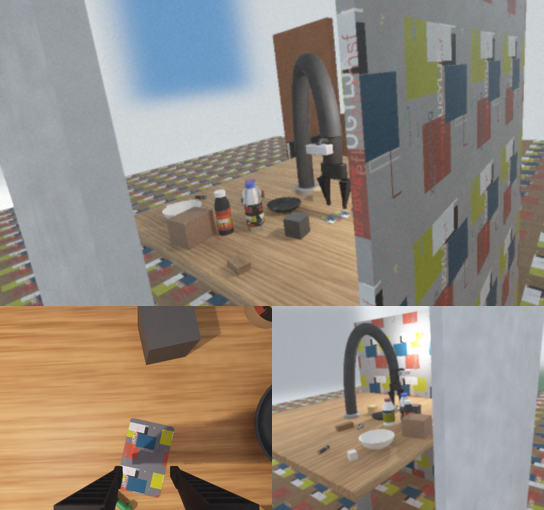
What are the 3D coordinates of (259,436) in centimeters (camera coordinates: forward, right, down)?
(17.3, 12.9, 2.9)

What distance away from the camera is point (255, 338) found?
7.82 inches

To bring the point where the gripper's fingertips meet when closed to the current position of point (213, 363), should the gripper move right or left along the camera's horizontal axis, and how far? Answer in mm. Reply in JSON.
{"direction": "right", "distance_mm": 83}

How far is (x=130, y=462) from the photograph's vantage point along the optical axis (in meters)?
0.196

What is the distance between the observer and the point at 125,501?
0.196 m

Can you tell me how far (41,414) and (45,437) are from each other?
0.094ft

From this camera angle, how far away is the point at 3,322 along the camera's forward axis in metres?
0.201

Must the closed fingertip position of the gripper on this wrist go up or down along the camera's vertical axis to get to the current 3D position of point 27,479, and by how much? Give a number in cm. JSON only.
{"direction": "down", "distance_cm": 2.1}

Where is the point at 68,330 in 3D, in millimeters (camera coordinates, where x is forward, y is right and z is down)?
(201, -83, -95)

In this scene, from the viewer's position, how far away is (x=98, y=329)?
20.0 cm

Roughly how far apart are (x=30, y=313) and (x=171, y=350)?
178mm

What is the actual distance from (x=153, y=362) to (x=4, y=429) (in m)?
0.197

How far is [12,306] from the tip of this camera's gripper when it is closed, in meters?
0.251

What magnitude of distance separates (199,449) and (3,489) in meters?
0.241

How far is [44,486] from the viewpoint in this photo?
0.197 meters

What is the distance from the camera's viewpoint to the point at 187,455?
0.646 feet

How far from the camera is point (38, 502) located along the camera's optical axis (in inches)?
7.76

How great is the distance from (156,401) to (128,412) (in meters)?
0.036

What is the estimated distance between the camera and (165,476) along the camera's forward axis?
19.7 centimetres

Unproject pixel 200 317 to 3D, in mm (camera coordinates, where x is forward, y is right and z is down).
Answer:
(200, 79, -110)

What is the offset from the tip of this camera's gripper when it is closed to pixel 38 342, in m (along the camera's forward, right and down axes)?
(0.032, -0.130, -0.145)

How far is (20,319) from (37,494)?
21.4 centimetres
